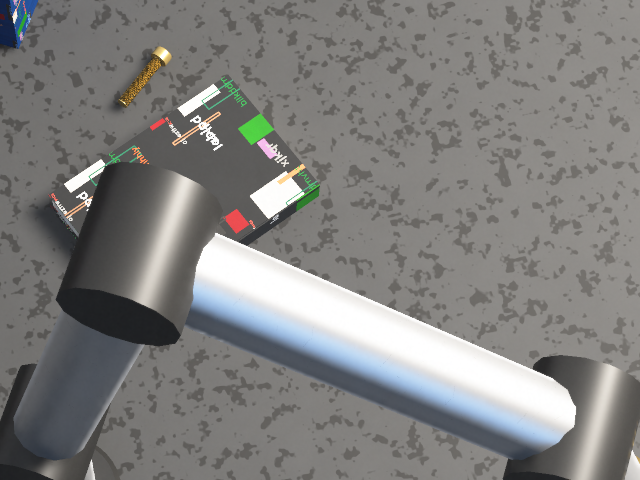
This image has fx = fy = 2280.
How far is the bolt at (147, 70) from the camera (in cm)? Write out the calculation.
Physical size ≈ 6.0 cm
Opposite edges: (118, 102), (166, 50)
Size in pixels = sqrt((166 - 118)^2 + (102 - 50)^2) = 71 px
Depth = focal length * physical size / size in pixels = 2280 * 6.0 / 71 = 192.7 cm
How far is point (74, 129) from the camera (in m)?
1.878
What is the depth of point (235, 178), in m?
1.841
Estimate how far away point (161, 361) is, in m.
1.804
